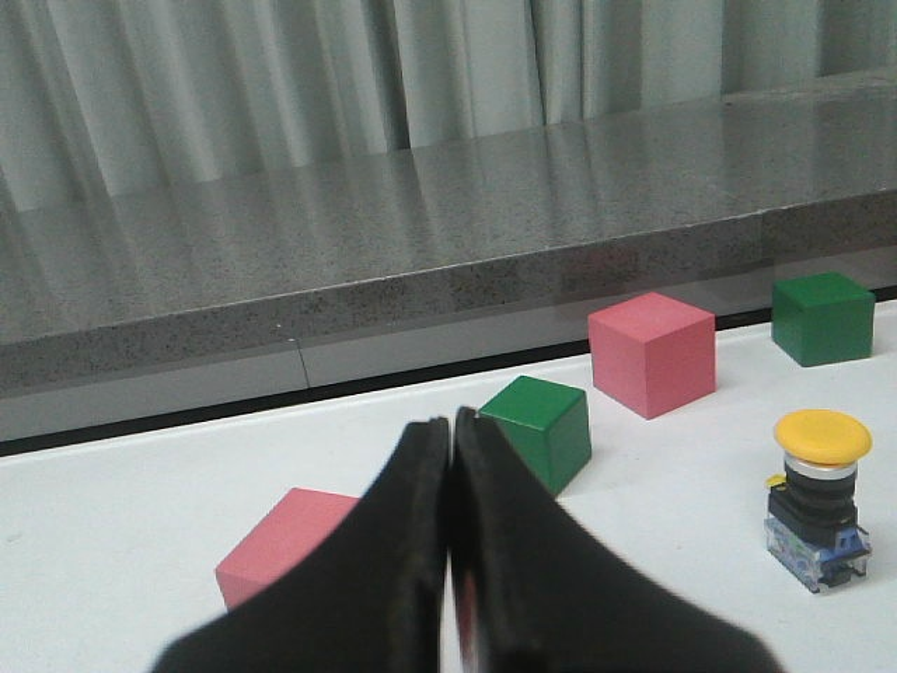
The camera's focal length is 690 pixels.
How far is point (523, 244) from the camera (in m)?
0.543
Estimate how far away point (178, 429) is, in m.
0.541
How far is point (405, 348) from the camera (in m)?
0.553
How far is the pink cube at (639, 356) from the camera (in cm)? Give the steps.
Actual size ≈ 8.1 cm
Edges: (592, 358), (714, 353)
Size in pixels = √((714 - 592)² + (358 - 353)²) = 122 px
Depth = focal length · actual size / size in pixels = 690 · 8.1 / 122 = 45.8 cm
